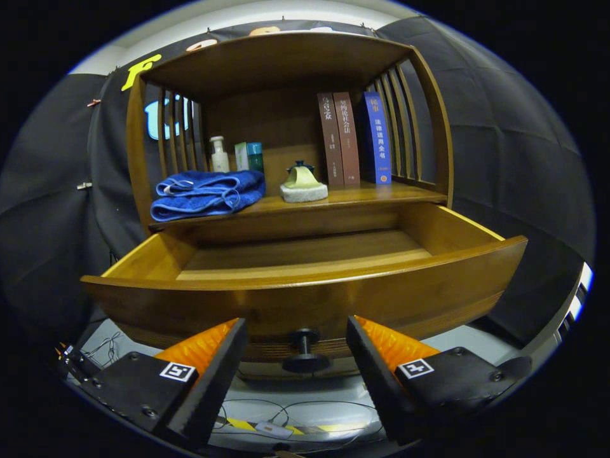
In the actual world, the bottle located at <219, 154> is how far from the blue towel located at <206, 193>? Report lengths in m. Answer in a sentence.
The Euclidean distance from the bottle located at <219, 154> to the blue towel located at <206, 193> measures 0.251 m.
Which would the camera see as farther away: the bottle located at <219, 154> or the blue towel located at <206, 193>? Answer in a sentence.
Measured from the camera, the farther of the bottle located at <219, 154> and the blue towel located at <206, 193> is the bottle.
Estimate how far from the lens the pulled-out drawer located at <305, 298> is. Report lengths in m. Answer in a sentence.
The range from the camera to the pulled-out drawer located at <305, 298> is 0.128 m.
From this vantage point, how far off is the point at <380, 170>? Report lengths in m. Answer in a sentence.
Along the camera's viewing axis, the point at <380, 170> is 0.442 m out.
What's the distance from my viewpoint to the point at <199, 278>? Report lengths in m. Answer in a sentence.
The point at <199, 278> has a depth from the camera of 0.332 m.
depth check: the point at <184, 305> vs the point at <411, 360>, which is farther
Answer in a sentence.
Of the point at <184, 305> and the point at <411, 360>, the more remote from the camera is the point at <184, 305>.
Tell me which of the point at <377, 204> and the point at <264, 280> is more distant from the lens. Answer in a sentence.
Seen from the camera, of the point at <377, 204> and the point at <264, 280> the further one is the point at <377, 204>.
